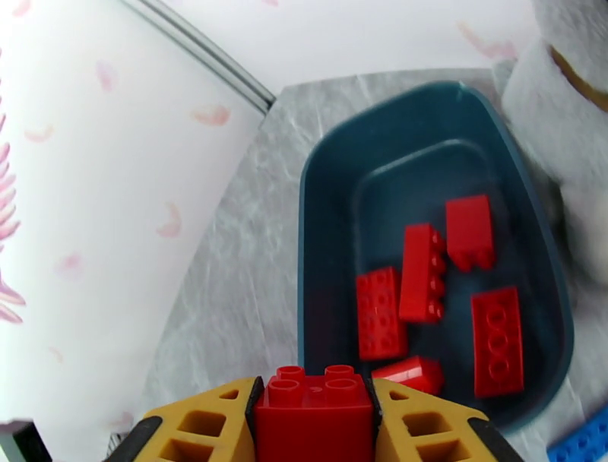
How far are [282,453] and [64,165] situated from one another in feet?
1.565

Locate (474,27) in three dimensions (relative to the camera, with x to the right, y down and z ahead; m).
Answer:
(0.156, -0.198, 0.225)

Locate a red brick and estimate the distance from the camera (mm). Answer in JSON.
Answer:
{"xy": [316, 403], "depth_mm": 77}

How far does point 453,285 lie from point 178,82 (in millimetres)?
482

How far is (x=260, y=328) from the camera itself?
318mm

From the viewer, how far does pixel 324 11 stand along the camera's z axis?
301 mm

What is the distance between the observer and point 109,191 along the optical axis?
0.411 meters

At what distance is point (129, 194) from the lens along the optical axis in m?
0.436

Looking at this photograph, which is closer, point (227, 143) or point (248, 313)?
point (248, 313)

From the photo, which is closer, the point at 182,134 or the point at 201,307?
the point at 201,307

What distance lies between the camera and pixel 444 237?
23.0 centimetres

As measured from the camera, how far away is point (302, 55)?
400 mm

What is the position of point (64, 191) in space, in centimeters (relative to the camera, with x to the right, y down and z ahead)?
(-36.5, -6.2, 35.9)

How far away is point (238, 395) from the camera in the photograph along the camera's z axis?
0.255 ft

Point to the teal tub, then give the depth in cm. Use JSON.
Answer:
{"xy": [305, 228], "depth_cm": 24.1}

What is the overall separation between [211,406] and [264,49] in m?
0.472

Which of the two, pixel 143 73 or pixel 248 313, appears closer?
pixel 248 313

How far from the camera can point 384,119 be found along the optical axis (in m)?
0.251

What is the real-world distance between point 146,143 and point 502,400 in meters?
0.533
